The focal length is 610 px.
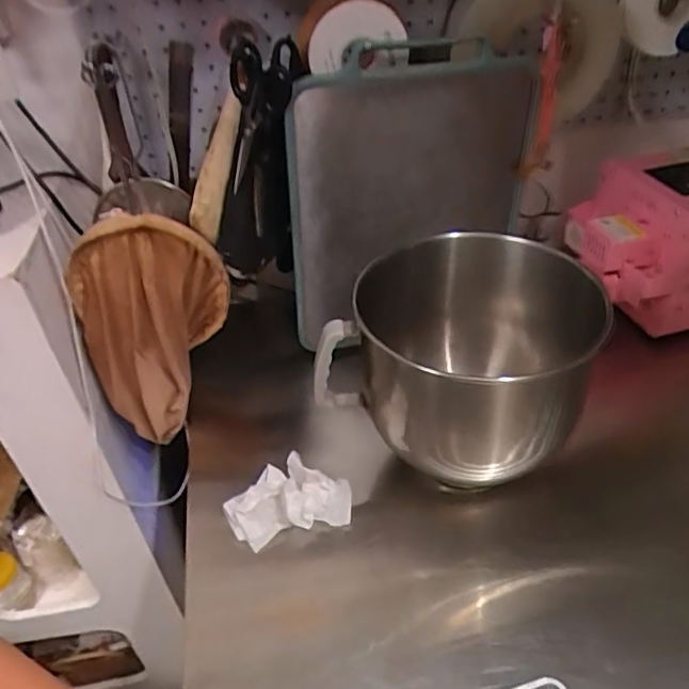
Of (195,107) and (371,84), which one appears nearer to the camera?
(371,84)

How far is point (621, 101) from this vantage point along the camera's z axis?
0.850 m

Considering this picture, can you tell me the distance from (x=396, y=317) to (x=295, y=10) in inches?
16.53

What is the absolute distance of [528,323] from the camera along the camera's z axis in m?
0.722

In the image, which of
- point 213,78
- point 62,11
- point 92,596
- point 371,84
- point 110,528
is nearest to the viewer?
point 371,84

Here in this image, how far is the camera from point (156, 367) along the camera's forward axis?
0.771 meters

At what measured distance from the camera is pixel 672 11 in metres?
0.694

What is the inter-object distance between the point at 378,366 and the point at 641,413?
1.780ft

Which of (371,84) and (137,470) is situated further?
(137,470)

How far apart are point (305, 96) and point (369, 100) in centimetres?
6.8

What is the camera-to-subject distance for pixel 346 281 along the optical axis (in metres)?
0.738

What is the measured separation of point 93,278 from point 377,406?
1.283 ft

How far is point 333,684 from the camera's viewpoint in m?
1.232

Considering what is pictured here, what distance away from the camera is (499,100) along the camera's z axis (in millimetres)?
645

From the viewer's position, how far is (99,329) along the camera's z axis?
2.557ft

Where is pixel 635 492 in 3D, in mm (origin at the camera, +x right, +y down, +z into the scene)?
(467, 237, 984)

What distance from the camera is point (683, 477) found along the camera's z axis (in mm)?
933

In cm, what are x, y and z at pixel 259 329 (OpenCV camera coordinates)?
(-14.0, -2.6, 101.1)

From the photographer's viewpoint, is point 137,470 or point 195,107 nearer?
point 195,107

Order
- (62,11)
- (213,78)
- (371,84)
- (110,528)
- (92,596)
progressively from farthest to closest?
(92,596)
(110,528)
(213,78)
(62,11)
(371,84)

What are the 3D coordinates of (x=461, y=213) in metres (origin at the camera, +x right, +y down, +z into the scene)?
(0.144, -0.161, 0.755)

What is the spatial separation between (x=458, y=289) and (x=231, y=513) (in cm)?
35.3

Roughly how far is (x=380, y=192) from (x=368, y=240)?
57mm
